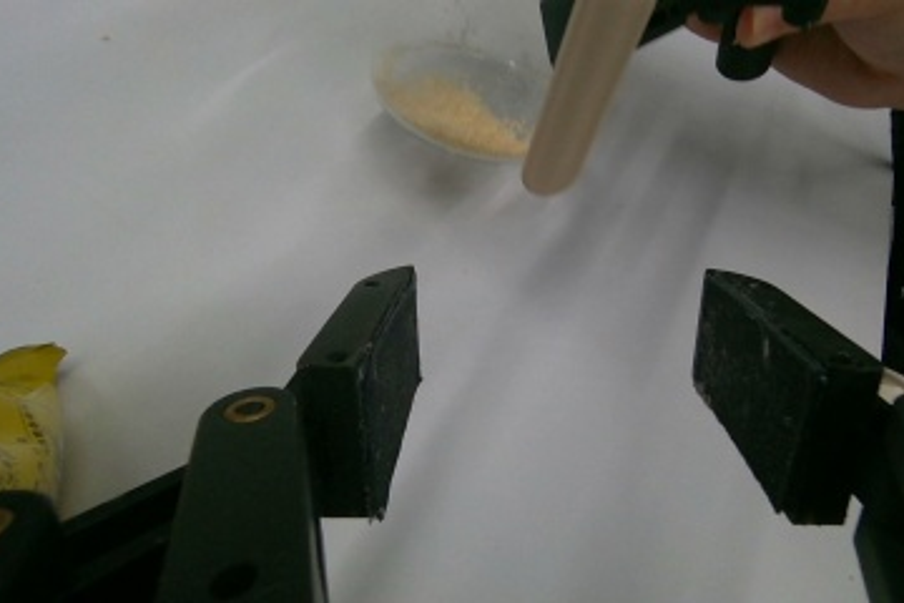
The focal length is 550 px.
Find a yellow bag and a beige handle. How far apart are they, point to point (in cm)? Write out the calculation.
Yellow bag: at (3, 463), depth ≈ 8.2 cm
Beige handle: at (566, 114), depth ≈ 14.2 cm
Offset in the image plane ≈ 11.8 cm
Depth offset = 14.2 − 8.2 = 6.0 cm
Distance = √(offset in the image plane² + depth offset²) = √(11.8² + 6.0²) = 13.2 cm
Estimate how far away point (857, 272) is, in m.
0.274
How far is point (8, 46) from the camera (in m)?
0.188
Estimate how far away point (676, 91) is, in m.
0.301
